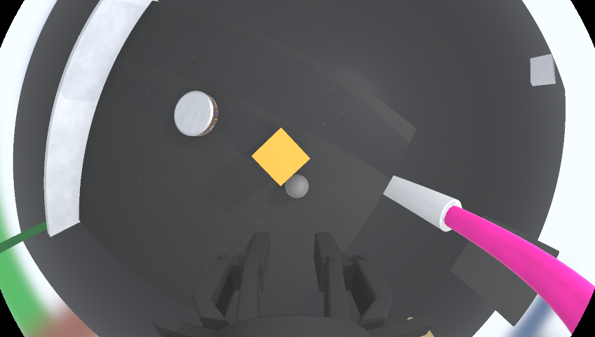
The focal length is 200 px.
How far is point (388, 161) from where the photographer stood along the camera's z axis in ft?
1.28

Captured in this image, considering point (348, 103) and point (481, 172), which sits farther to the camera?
point (481, 172)

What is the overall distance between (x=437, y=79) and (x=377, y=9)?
609mm

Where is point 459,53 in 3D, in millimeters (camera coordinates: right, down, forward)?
(1242, -886, 991)

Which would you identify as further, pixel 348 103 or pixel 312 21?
pixel 312 21

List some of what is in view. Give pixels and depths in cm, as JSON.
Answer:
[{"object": "ball", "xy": [297, 186], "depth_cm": 34.3}, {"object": "can", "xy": [196, 114], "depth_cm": 32.1}, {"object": "block", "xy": [281, 156], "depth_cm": 28.4}]

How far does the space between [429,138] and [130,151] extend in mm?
1436

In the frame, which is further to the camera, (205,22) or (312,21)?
(312,21)

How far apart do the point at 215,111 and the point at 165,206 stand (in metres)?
0.24

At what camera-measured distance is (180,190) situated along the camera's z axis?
1.229ft

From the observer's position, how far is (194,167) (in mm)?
369

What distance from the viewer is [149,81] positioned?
13.15 inches

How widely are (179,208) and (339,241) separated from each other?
1.176 ft

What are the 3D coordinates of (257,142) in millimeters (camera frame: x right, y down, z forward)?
(-76, -48, 370)

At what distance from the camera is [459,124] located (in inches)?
42.14

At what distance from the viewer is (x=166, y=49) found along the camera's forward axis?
0.33 meters

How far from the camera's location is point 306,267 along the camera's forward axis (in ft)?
1.36

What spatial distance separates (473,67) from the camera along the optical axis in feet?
3.32
